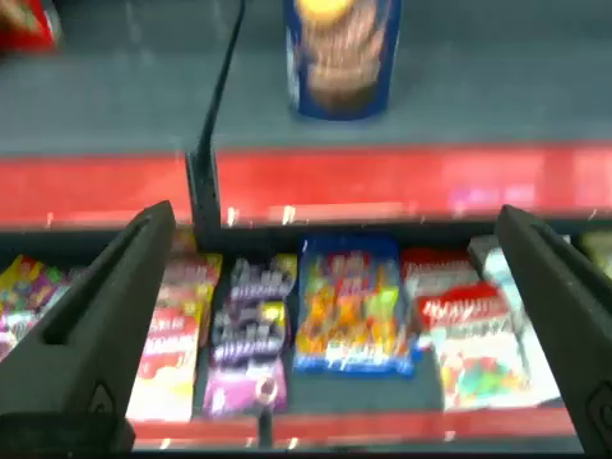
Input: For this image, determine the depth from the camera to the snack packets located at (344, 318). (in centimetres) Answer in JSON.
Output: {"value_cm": 58.2}
